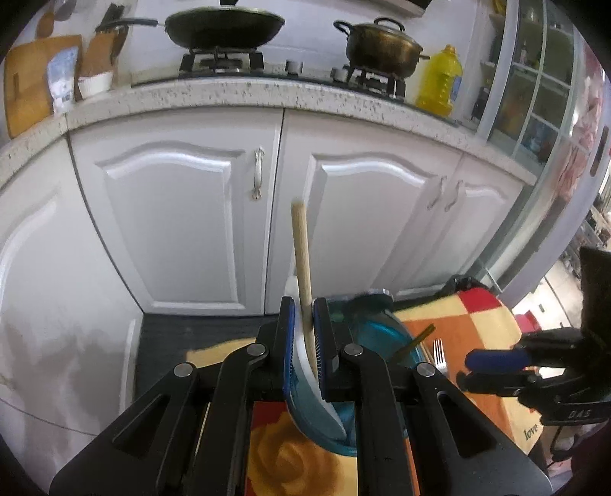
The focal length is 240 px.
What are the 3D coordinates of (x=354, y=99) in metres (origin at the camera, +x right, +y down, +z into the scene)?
(0.087, -0.251, 0.327)

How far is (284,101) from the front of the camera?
0.32 meters

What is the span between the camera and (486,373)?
10.4cm

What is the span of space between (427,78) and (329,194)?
32.74 inches

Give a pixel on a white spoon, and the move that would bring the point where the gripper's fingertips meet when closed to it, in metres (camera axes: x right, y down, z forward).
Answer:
(306, 366), offset (0.003, 0.036, -0.001)

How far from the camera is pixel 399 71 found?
486 mm

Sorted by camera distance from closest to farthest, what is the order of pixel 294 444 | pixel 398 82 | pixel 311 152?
pixel 294 444 → pixel 311 152 → pixel 398 82

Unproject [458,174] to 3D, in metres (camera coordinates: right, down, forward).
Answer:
(0.413, -0.199, 0.499)

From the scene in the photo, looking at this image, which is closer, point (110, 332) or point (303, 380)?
point (303, 380)

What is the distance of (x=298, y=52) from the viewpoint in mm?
665

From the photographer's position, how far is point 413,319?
0.34 m

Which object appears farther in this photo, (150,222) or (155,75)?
(155,75)

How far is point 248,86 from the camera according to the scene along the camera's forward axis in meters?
0.29

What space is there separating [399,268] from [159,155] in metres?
0.75

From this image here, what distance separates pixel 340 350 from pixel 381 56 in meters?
0.70

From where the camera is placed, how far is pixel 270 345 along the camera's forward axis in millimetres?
89

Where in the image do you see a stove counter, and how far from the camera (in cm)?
(267, 92), 30.1 cm

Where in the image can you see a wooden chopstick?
[302, 252]

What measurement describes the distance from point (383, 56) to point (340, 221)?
19.21 inches

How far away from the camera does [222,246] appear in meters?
0.55
